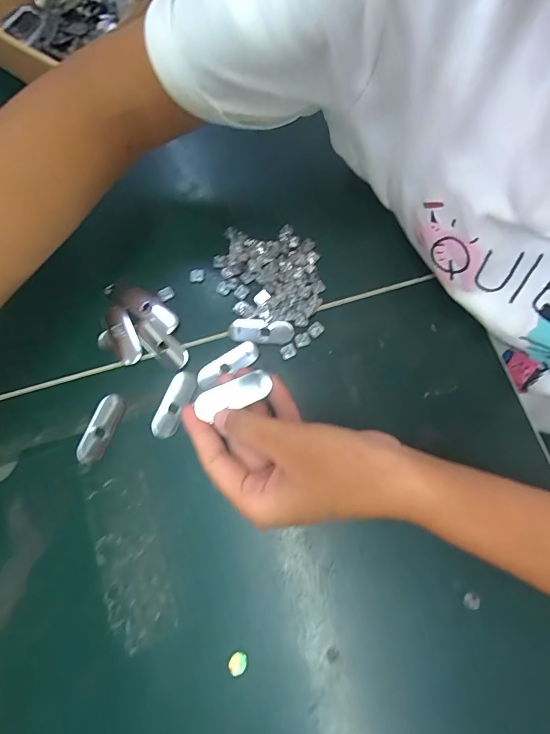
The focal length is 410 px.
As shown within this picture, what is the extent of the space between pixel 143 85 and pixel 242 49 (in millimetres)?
80

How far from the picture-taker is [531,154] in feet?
0.647

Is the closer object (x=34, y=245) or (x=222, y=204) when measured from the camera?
(x=34, y=245)

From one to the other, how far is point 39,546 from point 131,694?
110 millimetres

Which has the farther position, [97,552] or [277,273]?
[277,273]

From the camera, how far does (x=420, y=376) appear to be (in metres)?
0.309

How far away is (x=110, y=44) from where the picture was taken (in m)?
0.258

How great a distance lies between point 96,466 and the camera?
0.300 metres

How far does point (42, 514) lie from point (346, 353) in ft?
0.805

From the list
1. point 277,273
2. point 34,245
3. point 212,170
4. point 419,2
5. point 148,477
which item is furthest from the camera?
point 212,170

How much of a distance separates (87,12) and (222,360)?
1.233 ft

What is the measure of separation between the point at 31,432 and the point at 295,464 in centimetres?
20.9

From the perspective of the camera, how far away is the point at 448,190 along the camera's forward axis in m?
0.240

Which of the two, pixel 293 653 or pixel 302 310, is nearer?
pixel 293 653

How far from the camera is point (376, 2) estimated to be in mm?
187

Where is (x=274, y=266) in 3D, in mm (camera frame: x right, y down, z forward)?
(0, -84, 336)

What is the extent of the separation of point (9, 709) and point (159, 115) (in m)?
0.390

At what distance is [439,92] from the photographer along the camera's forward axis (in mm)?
205

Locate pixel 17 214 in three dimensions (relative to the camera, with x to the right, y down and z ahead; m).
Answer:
(-0.151, -0.090, 0.243)

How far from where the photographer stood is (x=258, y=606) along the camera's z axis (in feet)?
0.897

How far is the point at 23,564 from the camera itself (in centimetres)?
28.5

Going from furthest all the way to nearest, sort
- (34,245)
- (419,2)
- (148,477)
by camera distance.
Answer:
1. (148,477)
2. (34,245)
3. (419,2)

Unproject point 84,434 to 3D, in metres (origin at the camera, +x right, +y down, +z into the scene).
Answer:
(-0.138, 0.049, 0.305)
